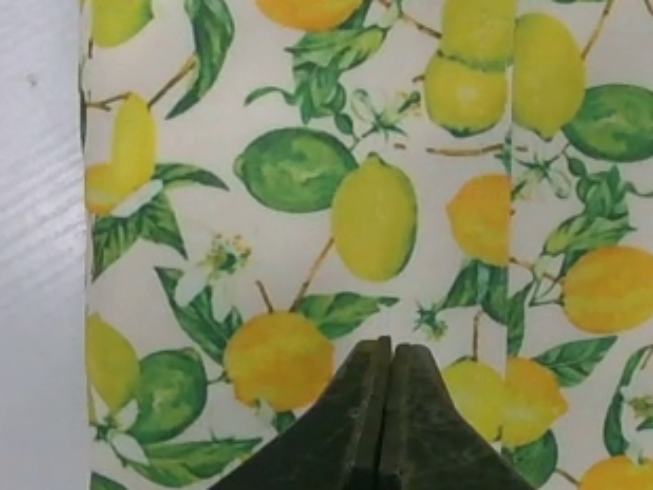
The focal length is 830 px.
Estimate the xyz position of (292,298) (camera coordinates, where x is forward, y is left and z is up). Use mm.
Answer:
(176, 7, -11)

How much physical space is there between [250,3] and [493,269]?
7.2cm

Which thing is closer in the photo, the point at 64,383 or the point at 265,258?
the point at 265,258

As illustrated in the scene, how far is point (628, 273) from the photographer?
173 millimetres

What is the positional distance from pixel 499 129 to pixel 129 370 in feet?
0.308

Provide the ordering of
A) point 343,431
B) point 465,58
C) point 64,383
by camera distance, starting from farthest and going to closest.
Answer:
point 64,383 > point 465,58 > point 343,431

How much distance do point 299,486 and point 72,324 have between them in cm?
13.2

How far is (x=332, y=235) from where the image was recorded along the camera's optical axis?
0.173 metres

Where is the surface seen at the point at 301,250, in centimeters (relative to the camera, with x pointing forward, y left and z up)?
(17.4, 0.5, -0.1)

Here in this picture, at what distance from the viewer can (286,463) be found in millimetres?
90

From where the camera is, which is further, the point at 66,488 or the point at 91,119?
the point at 66,488

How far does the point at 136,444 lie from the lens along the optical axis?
18.6 cm

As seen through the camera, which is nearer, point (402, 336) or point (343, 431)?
point (343, 431)

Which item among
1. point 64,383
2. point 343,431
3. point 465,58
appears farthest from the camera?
point 64,383

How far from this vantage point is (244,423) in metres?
0.182

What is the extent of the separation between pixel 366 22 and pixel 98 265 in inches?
2.96

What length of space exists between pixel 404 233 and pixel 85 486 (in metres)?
0.104

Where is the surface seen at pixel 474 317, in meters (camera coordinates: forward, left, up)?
(0.173, -0.032, -0.015)

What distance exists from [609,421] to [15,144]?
0.147 meters

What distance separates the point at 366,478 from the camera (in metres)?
0.085

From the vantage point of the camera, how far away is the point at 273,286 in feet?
0.578

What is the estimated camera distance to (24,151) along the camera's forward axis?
0.641 ft

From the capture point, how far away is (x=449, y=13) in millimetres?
163
